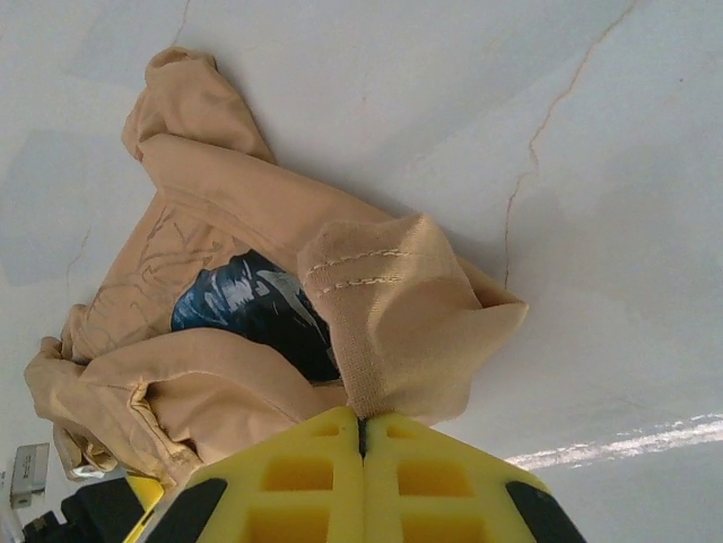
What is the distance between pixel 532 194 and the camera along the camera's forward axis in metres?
0.205

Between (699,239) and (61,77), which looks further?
(61,77)

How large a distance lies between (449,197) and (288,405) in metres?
0.145

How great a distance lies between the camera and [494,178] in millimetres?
212

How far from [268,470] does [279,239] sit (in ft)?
0.689

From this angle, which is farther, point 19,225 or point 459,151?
point 19,225

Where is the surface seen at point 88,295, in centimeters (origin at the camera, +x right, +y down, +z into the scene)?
(-26.2, 2.3, 42.6)

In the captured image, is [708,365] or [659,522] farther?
[659,522]

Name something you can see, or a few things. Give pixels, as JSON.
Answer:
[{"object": "tan-orange t-shirt", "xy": [407, 317]}]

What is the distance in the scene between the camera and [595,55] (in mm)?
182

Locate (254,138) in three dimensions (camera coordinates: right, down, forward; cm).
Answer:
(-6.5, -8.2, 27.4)

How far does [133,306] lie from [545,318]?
325 millimetres

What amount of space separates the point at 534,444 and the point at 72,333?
16.58 inches

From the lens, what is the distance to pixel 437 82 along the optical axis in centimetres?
21.8

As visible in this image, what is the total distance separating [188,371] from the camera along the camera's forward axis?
0.974ft

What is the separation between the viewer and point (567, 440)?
0.216 meters

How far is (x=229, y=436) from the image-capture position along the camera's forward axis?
31.2 cm

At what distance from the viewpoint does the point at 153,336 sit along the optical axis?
1.223ft
